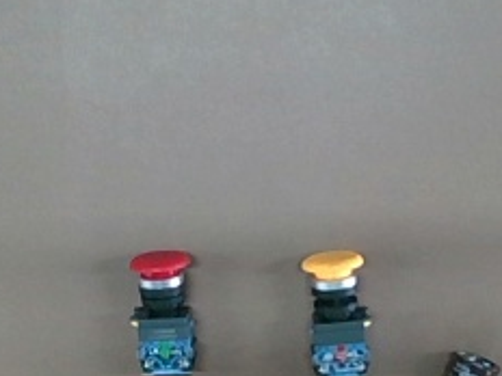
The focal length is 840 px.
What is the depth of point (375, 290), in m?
0.551
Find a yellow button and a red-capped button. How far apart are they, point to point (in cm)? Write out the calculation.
Yellow button: pixel (329, 262), depth ≈ 52.3 cm
Red-capped button: pixel (156, 262), depth ≈ 53.1 cm
Difference in the image plane ≈ 10.9 cm
Depth difference = 53.1 − 52.3 = 0.8 cm
Total distance = √(difference in the image plane² + depth difference²) = √(10.9² + 0.8²) = 10.9 cm
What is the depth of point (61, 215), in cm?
55.0
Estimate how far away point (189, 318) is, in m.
0.535
